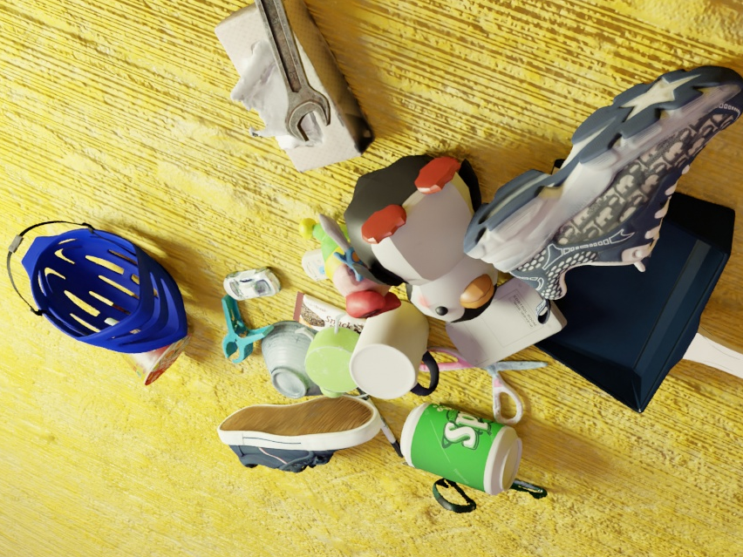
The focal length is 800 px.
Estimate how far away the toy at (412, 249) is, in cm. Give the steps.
Edges: (444, 156), (445, 322)
Actual span across the line of sight ≈ 17.6 cm
Apparent span = √((445 − 444)² + (322 − 156)²) = 166 px
Distance from the camera = focal length × actual span ÷ apparent span = 800 × 17.6 ÷ 166 = 84.8 cm
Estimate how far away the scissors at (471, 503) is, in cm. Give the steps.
Edges: (432, 495), (546, 496)
Actual span across the line of sight ≈ 14.8 cm
Apparent span = √((546 − 432)² + (496 − 495)²) = 114 px
Distance from the camera = focal length × actual span ÷ apparent span = 800 × 14.8 ÷ 114 = 103.9 cm
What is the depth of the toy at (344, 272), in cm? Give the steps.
Edges: (300, 221), (377, 315)
Actual span across the line of sight ≈ 13.5 cm
Apparent span = √((377 − 300)² + (315 − 221)²) = 122 px
Distance from the camera = focal length × actual span ÷ apparent span = 800 × 13.5 ÷ 122 = 88.5 cm
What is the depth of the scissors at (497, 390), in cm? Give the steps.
Edges: (428, 349), (545, 366)
Actual span across the line of sight ≈ 14.8 cm
Apparent span = √((545 − 428)² + (366 − 349)²) = 118 px
Distance from the camera = focal length × actual span ÷ apparent span = 800 × 14.8 ÷ 118 = 100.3 cm
